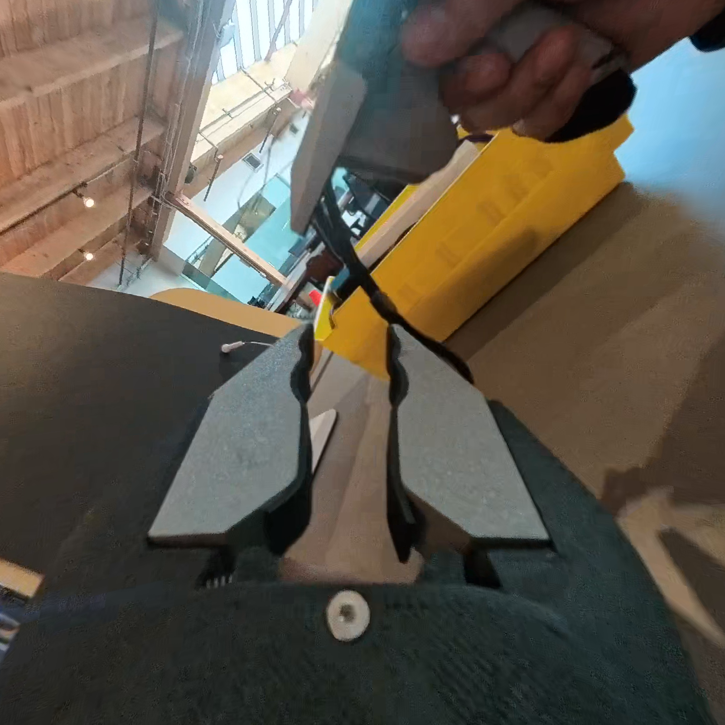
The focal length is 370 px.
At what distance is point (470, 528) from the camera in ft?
0.214

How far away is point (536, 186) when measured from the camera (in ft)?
0.938

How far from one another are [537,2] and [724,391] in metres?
0.170

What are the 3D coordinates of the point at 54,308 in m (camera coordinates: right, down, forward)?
(-0.380, -0.065, 0.437)

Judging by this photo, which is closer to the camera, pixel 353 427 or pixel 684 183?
pixel 684 183

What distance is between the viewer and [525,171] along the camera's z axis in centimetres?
27.9

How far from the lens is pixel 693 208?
0.733 ft

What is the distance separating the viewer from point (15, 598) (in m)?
1.272

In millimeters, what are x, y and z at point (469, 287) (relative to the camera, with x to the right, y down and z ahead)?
(95, -66, 330)

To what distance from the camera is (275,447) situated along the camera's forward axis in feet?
0.260

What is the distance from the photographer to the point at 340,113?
0.135m

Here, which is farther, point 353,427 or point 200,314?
point 200,314

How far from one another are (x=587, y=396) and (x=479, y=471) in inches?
6.18

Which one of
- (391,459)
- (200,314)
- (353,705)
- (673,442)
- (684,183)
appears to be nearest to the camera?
(353,705)

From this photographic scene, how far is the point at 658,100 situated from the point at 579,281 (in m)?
0.215

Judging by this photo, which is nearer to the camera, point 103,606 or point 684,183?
point 103,606

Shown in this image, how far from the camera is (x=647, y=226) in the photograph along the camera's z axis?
0.244 meters

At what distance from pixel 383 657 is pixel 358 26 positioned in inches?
6.56

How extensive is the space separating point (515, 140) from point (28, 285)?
59.2 cm

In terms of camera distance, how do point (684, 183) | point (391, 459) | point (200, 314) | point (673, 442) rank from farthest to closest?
1. point (200, 314)
2. point (684, 183)
3. point (673, 442)
4. point (391, 459)

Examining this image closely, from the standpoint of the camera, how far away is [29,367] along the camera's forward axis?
371 millimetres

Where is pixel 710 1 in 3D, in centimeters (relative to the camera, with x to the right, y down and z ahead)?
(12.9, -13.4, 13.9)

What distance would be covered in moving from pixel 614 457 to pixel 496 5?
0.185 meters
